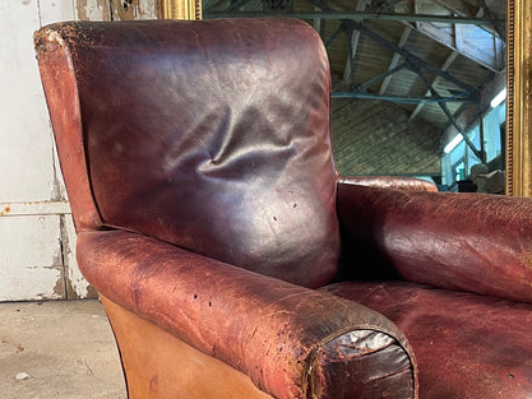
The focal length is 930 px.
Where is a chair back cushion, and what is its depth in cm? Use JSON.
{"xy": [211, 138], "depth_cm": 162.0}
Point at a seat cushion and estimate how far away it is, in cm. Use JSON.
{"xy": [503, 381], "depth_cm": 130.6}
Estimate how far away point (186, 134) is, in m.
1.592
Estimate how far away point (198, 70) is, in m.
1.617
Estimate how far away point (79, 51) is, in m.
1.514
